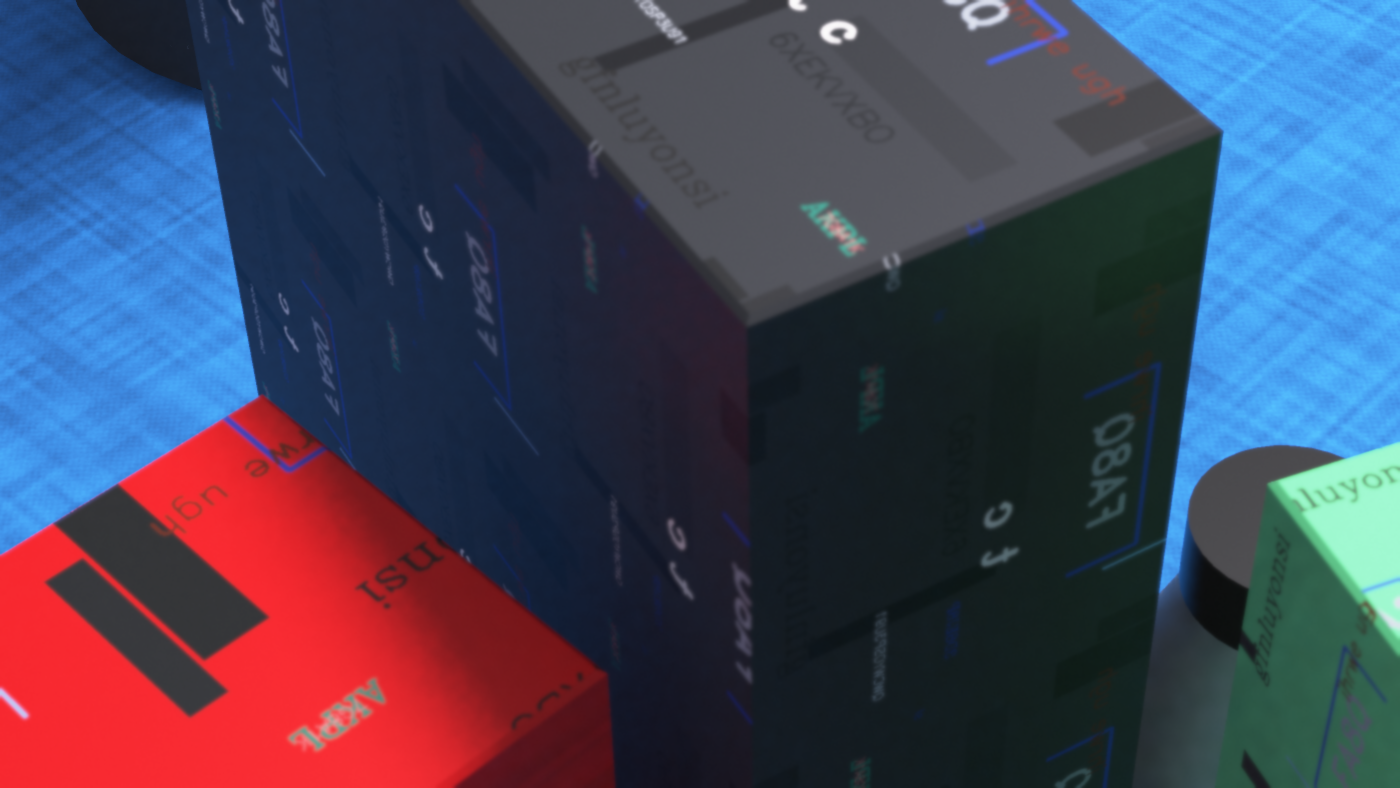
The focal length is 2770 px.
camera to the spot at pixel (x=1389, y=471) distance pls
The depth is 11.9 inches.

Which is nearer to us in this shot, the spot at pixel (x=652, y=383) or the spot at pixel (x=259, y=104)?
The spot at pixel (x=652, y=383) is closer to the camera.

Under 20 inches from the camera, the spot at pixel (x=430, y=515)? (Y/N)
Y

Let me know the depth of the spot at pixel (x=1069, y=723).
13.7 inches.

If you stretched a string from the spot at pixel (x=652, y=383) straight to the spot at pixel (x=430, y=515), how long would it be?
Approximately 4.4 inches.

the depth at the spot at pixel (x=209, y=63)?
Looks like 16.6 inches.

